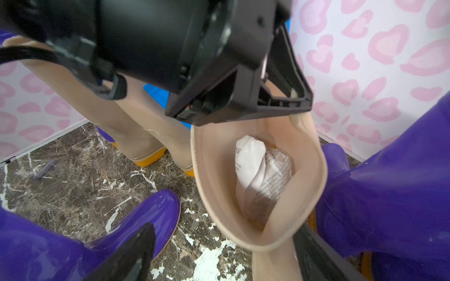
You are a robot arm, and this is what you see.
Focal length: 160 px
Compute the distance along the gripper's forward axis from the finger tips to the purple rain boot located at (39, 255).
0.007 m
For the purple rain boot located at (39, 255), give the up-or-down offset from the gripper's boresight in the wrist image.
down 0.037 m
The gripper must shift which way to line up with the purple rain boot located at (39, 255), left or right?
left
